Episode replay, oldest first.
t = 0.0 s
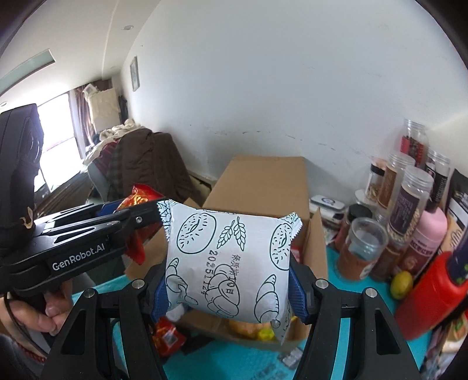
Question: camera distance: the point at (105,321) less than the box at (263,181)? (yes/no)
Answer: yes

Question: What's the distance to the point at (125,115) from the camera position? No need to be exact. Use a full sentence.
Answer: Looking through the camera, the point at (125,115) is about 222 centimetres away.

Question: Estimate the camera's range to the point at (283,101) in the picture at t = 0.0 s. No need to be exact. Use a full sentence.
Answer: The z-distance from the camera to the point at (283,101) in the picture at t = 0.0 s is 46 centimetres.

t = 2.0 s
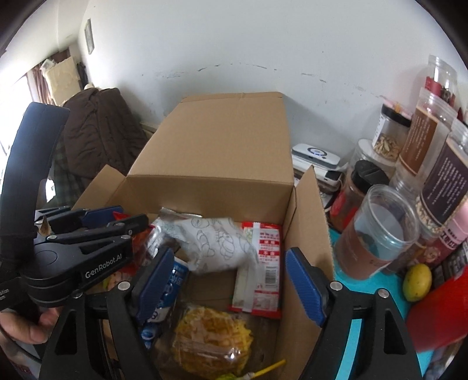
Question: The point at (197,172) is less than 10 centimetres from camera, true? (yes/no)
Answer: no

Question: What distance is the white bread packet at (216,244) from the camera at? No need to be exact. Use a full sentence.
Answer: The estimated depth of the white bread packet at (216,244) from the camera is 18 centimetres.

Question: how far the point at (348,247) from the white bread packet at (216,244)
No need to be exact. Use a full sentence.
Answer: From the point at (348,247) to the white bread packet at (216,244) it is 15 centimetres.

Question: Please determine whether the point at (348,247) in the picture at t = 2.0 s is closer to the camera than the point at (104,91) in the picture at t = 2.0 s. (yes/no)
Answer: yes

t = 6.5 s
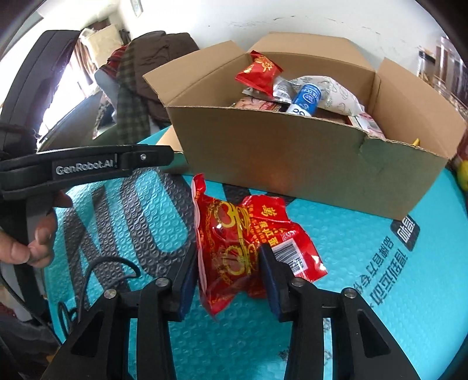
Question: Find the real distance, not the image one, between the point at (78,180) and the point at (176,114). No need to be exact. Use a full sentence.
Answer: Taking depth into account, the point at (78,180) and the point at (176,114) are 9 centimetres apart.

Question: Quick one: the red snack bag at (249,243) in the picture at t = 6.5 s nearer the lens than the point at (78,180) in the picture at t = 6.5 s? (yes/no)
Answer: no

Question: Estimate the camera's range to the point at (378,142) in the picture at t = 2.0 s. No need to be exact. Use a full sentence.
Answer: Relative to the camera, the point at (378,142) in the picture at t = 2.0 s sits at a depth of 20 centimetres.

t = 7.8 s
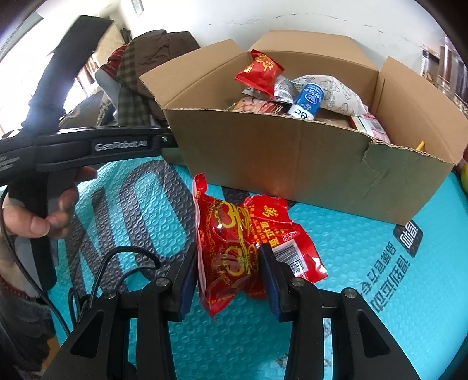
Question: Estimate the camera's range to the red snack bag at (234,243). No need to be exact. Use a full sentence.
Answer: The photo places the red snack bag at (234,243) at a depth of 11 centimetres.

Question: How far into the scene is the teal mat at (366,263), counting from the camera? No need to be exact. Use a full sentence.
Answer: The camera's distance to the teal mat at (366,263) comes out to 11 centimetres.

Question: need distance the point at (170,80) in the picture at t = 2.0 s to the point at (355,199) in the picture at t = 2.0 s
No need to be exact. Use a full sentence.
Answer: A straight line from the point at (170,80) in the picture at t = 2.0 s to the point at (355,199) in the picture at t = 2.0 s would be 66 centimetres long.

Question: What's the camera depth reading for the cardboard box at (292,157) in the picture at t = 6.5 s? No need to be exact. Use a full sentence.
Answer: The camera is separated from the cardboard box at (292,157) in the picture at t = 6.5 s by 12 centimetres.

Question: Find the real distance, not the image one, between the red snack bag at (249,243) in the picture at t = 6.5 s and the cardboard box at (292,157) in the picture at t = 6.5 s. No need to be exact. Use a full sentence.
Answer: Measured point to point, the red snack bag at (249,243) in the picture at t = 6.5 s and the cardboard box at (292,157) in the picture at t = 6.5 s are 6 centimetres apart.

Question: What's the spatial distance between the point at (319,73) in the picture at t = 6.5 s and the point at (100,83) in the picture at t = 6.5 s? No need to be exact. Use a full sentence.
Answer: Measured point to point, the point at (319,73) in the picture at t = 6.5 s and the point at (100,83) in the picture at t = 6.5 s are 72 centimetres apart.

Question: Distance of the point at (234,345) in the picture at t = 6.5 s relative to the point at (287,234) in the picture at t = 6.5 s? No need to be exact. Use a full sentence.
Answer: The point at (287,234) in the picture at t = 6.5 s and the point at (234,345) in the picture at t = 6.5 s sit about 9 centimetres from each other.

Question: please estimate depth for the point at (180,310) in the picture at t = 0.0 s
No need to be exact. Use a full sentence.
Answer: The camera's distance to the point at (180,310) in the picture at t = 0.0 s comes out to 18 centimetres.

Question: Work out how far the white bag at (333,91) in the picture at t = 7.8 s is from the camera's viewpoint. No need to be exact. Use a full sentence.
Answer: The white bag at (333,91) in the picture at t = 7.8 s lies at roughly 16 centimetres from the camera.

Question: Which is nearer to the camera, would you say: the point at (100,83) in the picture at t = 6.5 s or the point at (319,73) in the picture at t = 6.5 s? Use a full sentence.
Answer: Measured from the camera, the closer of the point at (100,83) in the picture at t = 6.5 s and the point at (319,73) in the picture at t = 6.5 s is the point at (319,73) in the picture at t = 6.5 s.

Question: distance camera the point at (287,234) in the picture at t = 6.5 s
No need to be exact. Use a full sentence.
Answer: The distance between the lens and the point at (287,234) in the picture at t = 6.5 s is 12 centimetres.

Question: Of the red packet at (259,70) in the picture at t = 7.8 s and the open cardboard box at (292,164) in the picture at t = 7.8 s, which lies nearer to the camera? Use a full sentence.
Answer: Between the red packet at (259,70) in the picture at t = 7.8 s and the open cardboard box at (292,164) in the picture at t = 7.8 s, the one that comes first in depth is the open cardboard box.

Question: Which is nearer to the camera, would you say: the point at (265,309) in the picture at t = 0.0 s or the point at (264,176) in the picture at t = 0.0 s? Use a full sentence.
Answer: Between the point at (265,309) in the picture at t = 0.0 s and the point at (264,176) in the picture at t = 0.0 s, the one that comes first in depth is the point at (265,309) in the picture at t = 0.0 s.

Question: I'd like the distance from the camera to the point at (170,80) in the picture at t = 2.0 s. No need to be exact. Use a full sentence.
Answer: The point at (170,80) in the picture at t = 2.0 s sits 52 centimetres from the camera.

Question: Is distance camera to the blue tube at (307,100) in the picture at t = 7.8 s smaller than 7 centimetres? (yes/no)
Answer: no

